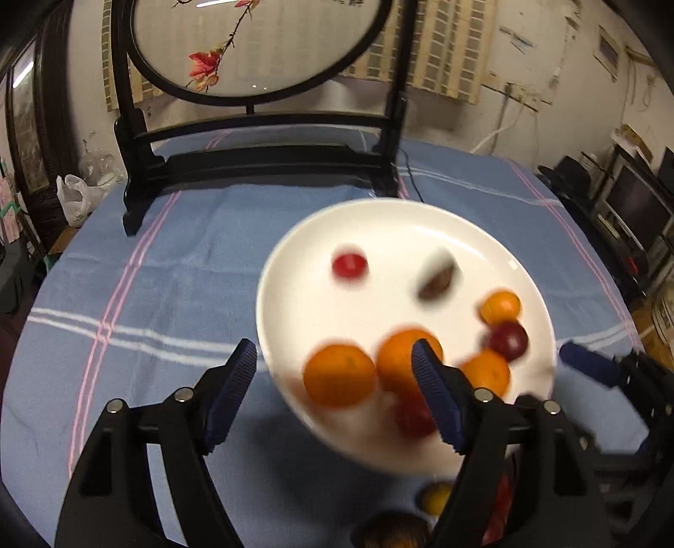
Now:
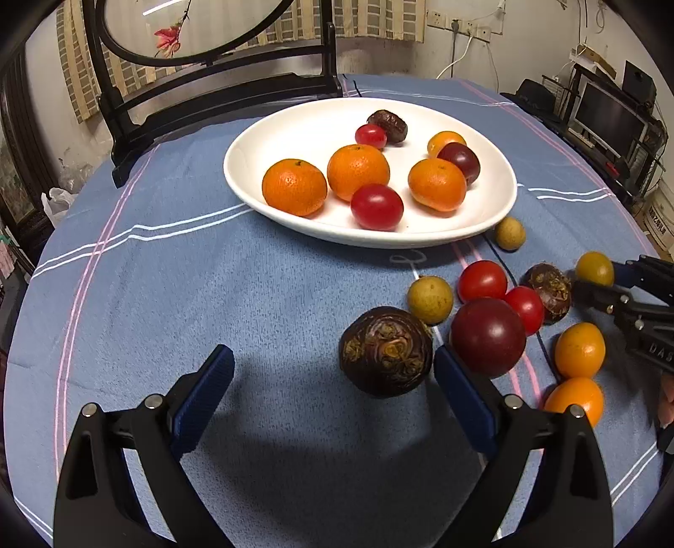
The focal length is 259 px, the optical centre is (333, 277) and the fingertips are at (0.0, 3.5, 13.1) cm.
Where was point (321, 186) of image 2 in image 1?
[368, 385]
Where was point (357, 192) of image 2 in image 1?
[406, 400]
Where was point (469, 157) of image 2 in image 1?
[520, 339]
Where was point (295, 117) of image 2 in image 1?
[343, 223]
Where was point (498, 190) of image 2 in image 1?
[538, 370]
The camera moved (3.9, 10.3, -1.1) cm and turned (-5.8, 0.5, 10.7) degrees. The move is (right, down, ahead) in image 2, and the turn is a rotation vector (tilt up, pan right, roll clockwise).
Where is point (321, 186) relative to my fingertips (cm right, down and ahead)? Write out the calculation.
In image 1: (368, 385)
Lens distortion: small
Without the rotation = (368, 385) rotated by (5.8, -0.5, -10.7) degrees = (381, 348)
Disparity in y = 348 - 186 = 162 px
Pixels from centre = 348 - 277 = 71 px
Depth = (focal length * move down - pixels from centre * move ahead) / disparity = (259 * 10.3 - 71 * (-1.1)) / 162 = (2667.7 - (-78.1)) / 162 = 2745.8 / 162 = 16.9 cm
Right of the camera: about -0.8 cm
Down from the camera: about -6.2 cm
Offset = (right, down, depth) - fingertips = (-0.8, -6.2, 16.9) - (0.0, 3.5, 13.1) = (-0.8, -9.7, 3.8) cm
Between the fingers? no
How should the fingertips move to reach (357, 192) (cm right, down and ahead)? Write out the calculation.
In image 1: (406, 400)
Lens distortion: too large to triangulate
Depth: about 15.1 cm
Right of the camera: about 1.5 cm
Down from the camera: about -5.1 cm
Offset = (right, down, depth) - fingertips = (1.5, -5.1, 15.1) - (0.0, 3.5, 13.1) = (1.5, -8.6, 2.0) cm
Between the fingers? no
